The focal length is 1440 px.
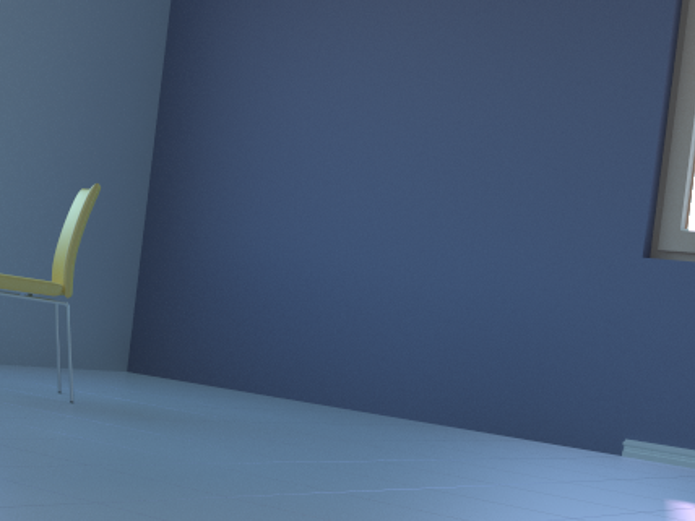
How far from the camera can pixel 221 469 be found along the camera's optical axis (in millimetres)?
3223

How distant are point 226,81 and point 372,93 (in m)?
0.81

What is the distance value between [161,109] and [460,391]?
2074 mm

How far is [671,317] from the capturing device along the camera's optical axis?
5077 millimetres

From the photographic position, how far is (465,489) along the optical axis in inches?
135

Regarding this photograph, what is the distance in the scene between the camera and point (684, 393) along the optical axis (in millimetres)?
5020

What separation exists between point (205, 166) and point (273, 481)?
3.48 metres

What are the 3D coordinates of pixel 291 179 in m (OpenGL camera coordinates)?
(-0.24, 0.34, -6.15)

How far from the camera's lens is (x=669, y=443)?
5.03 m

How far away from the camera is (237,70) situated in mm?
6397

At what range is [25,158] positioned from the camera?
19.9 feet

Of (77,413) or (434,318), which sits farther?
(434,318)

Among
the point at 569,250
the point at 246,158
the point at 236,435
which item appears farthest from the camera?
the point at 246,158

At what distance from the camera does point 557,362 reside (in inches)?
210

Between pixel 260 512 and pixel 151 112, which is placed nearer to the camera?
pixel 260 512

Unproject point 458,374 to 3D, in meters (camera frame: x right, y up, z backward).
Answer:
(0.43, -0.44, -5.56)

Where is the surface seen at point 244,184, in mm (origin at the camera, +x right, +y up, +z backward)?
(-451, 331, -6307)

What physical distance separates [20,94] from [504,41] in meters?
2.01

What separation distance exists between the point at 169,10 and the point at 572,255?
2.41 metres

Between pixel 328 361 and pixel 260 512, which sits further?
pixel 328 361

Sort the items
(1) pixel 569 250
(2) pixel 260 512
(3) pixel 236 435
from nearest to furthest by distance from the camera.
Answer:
(2) pixel 260 512 → (3) pixel 236 435 → (1) pixel 569 250

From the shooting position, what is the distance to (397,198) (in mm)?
5823

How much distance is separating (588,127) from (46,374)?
2343 mm
